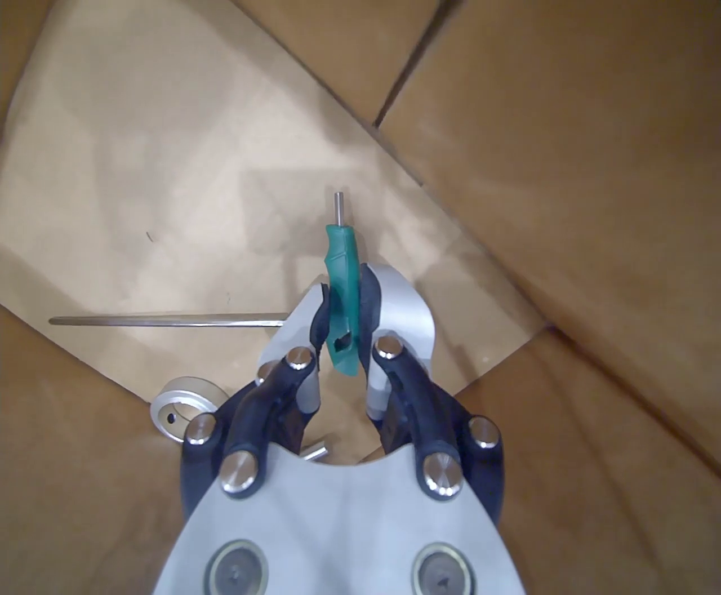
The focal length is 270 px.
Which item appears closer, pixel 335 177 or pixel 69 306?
pixel 335 177

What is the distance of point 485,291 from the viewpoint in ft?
0.465

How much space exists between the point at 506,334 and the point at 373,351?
106 mm

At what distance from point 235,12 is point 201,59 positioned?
0.074 ft

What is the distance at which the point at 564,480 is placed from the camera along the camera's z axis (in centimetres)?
9.4

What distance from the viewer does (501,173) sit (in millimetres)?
65

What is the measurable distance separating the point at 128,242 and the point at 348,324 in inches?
4.70

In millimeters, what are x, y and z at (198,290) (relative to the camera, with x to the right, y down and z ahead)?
(-81, 1, 144)

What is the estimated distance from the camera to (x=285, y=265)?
13.9 centimetres

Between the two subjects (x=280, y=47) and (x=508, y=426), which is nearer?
(x=280, y=47)

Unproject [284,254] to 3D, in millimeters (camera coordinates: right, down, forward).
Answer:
(-33, -17, 136)

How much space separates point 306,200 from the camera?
0.414 feet

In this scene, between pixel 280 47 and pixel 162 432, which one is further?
pixel 162 432

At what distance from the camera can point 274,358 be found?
0.091 meters

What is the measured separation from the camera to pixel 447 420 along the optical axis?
6.7 cm

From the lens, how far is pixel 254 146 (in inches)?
4.61

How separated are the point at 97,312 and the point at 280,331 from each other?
128 mm
